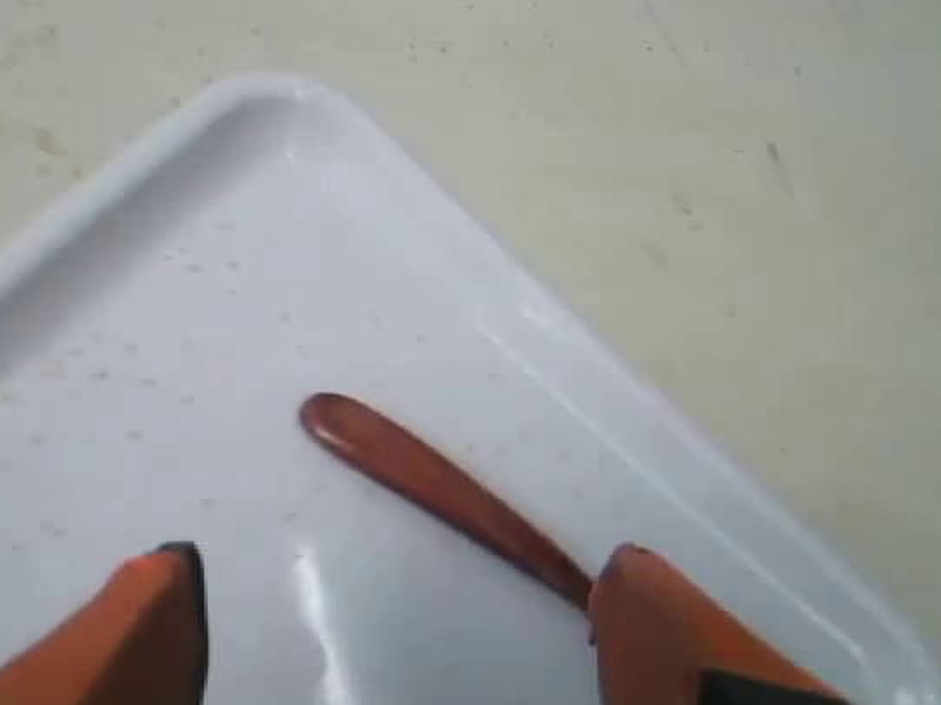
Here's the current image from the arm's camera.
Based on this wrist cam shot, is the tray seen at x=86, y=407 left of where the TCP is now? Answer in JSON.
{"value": true}

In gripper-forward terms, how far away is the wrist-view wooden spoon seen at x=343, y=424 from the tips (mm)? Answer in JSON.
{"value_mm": 73}

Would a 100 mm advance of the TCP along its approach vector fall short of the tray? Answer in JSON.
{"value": false}

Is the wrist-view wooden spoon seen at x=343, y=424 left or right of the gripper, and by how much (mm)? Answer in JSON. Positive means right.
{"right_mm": -14}

